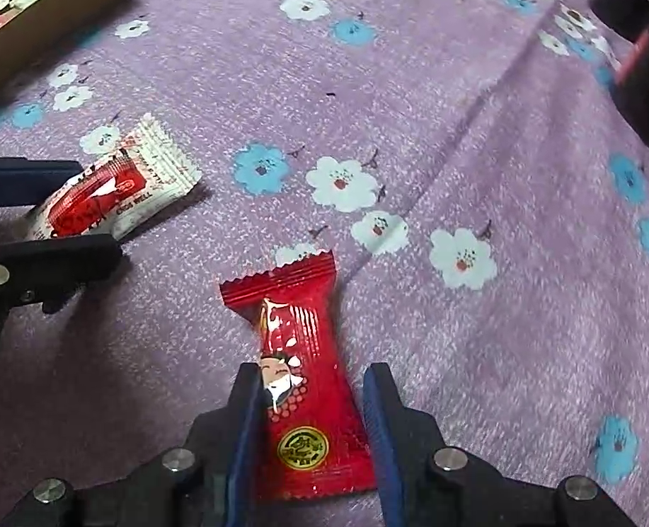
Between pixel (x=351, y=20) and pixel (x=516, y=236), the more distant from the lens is pixel (x=351, y=20).
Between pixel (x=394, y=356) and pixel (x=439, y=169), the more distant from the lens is pixel (x=439, y=169).
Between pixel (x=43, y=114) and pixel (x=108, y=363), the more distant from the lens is pixel (x=43, y=114).
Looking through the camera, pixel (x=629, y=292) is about 5.5 inches away.
